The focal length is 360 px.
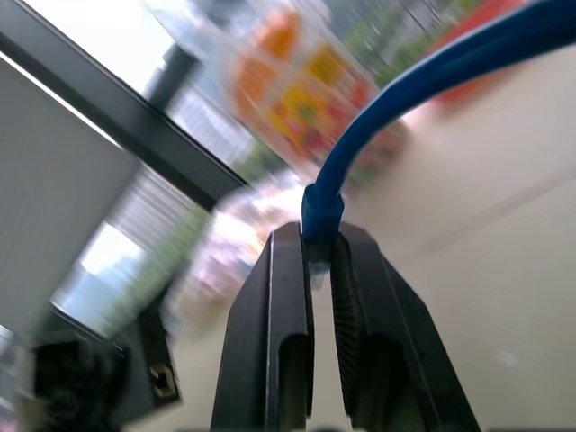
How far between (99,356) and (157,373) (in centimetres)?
3.7

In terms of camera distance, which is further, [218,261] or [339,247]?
[218,261]

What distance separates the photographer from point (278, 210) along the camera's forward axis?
0.40 m

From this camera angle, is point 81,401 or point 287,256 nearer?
point 287,256

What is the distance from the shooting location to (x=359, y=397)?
6.6 cm

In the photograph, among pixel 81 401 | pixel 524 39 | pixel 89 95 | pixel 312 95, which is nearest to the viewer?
pixel 524 39

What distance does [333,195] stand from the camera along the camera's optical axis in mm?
80

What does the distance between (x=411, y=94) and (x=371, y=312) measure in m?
0.04

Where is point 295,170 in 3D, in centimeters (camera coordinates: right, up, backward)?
(1.2, 5.1, -39.0)

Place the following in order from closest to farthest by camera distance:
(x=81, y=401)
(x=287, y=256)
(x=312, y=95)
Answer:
(x=287, y=256) < (x=81, y=401) < (x=312, y=95)

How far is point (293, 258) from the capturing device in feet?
0.25

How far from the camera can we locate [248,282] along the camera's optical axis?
7.3 cm

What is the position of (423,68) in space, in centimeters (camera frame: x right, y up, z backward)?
(2.4, 2.6, -6.1)

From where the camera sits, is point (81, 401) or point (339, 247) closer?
point (339, 247)

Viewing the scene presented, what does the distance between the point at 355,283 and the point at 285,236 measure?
2.2 cm

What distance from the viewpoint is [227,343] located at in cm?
6.2

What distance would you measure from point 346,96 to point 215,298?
0.28 m

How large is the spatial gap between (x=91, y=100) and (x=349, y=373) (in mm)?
1001

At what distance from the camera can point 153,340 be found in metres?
0.20

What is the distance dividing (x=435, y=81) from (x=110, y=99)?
98.0 centimetres

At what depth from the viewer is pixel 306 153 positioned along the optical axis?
37.4 cm

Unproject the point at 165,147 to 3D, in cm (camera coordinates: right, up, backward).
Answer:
(-29.8, 17.5, -88.4)

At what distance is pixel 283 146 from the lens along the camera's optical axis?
376mm
